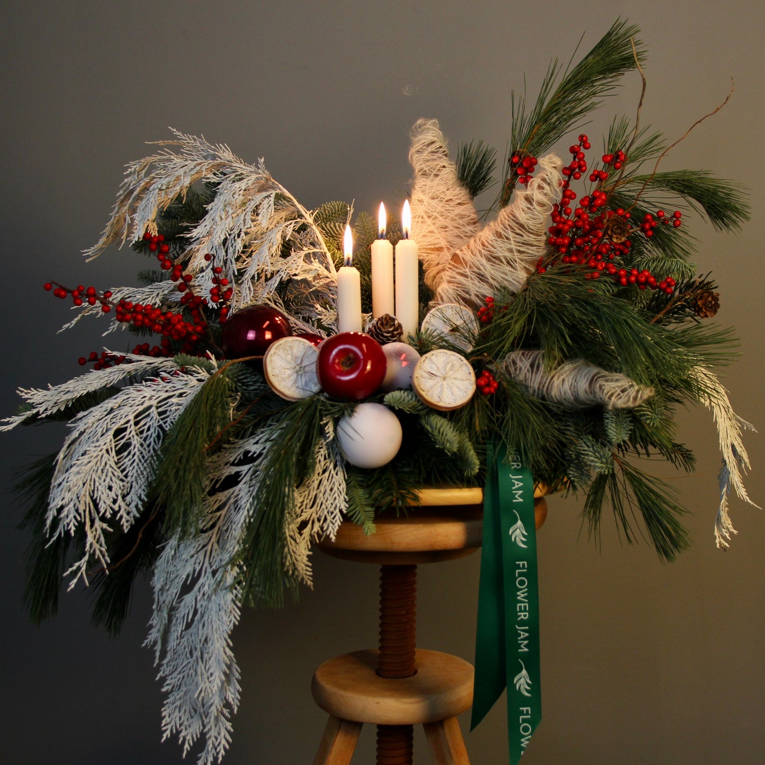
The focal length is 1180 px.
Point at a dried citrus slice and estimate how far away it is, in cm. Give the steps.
Pixel: (291, 368)
Edge pixels: (285, 337), (299, 399)
Apparent span = √((299 - 285)² + (399 - 337)²) = 64 px
True span ≈ 7.2 cm
Depth = focal length × true span / apparent span = 1180 × 7.2 / 64 = 132.8 cm
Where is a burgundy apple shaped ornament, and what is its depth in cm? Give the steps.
Pixel: (350, 366)
Edge pixels: (316, 371), (386, 359)
Apparent span = √((386 - 316)² + (371 - 359)²) = 71 px
True span ≈ 7.9 cm
Depth = focal length × true span / apparent span = 1180 × 7.9 / 71 = 131.3 cm
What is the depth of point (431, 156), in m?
1.623
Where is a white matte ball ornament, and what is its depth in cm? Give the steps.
Pixel: (369, 435)
Edge pixels: (340, 450), (398, 420)
Apparent span = √((398 - 340)² + (450 - 420)²) = 65 px
True span ≈ 7.1 cm
Depth = focal length × true span / apparent span = 1180 × 7.1 / 65 = 128.9 cm
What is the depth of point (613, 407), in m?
1.281
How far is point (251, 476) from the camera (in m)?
1.294
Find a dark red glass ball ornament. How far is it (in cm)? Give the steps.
Pixel: (253, 330)
Edge pixels: (222, 345), (286, 316)
Apparent span = √((286 - 222)² + (345 - 316)²) = 70 px
True span ≈ 8.3 cm
Depth = focal length × true span / apparent span = 1180 × 8.3 / 70 = 139.9 cm
